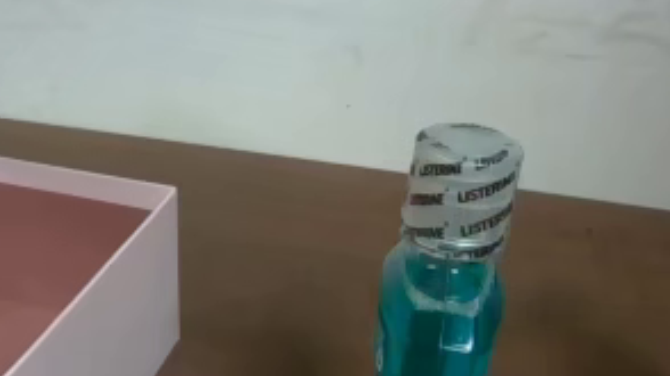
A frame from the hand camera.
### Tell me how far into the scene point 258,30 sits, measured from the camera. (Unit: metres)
About 0.606m

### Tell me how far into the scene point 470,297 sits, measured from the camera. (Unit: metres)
About 0.214m

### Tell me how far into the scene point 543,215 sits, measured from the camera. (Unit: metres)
About 0.590m

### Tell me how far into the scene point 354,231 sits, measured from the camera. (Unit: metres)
About 0.538m

